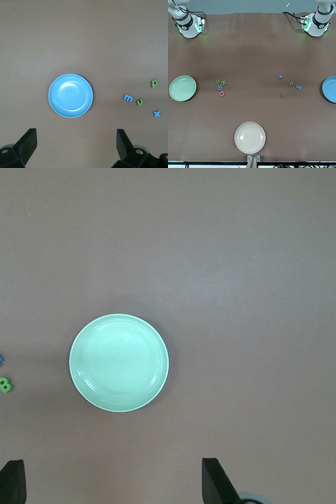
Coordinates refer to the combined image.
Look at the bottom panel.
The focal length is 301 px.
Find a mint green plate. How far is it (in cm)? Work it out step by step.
Pixel: (118, 362)
Edges: (83, 327), (154, 398)
Span in pixels = sqrt((154 - 83)^2 + (398 - 327)^2) = 100 px
Physical span ≈ 19.9 cm
Depth = focal length * physical span / span in pixels = 301 * 19.9 / 100 = 59.9 cm
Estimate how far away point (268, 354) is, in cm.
60.2
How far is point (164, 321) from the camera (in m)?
0.60
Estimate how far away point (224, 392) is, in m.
0.62
